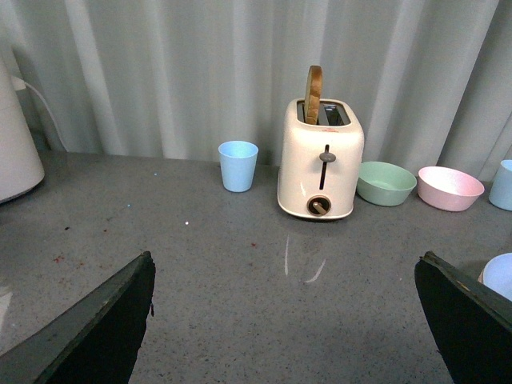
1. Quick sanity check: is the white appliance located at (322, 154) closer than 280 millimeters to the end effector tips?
Nope.
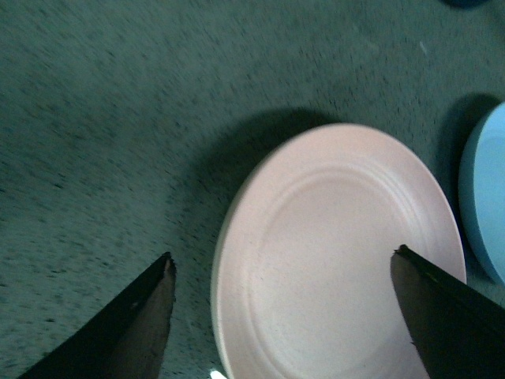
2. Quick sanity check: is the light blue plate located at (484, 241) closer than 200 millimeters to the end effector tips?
Nope.
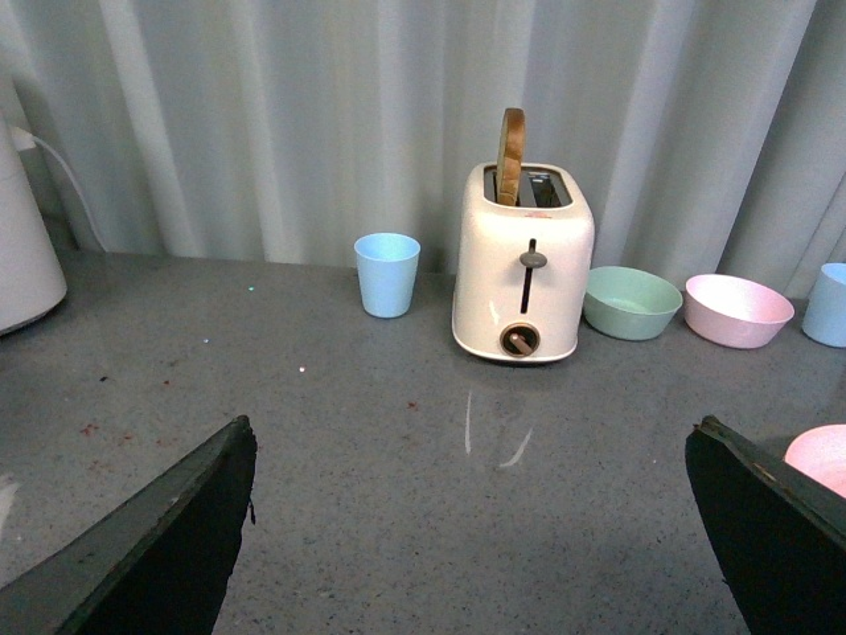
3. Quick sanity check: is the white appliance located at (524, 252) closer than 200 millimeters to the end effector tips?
Nope.
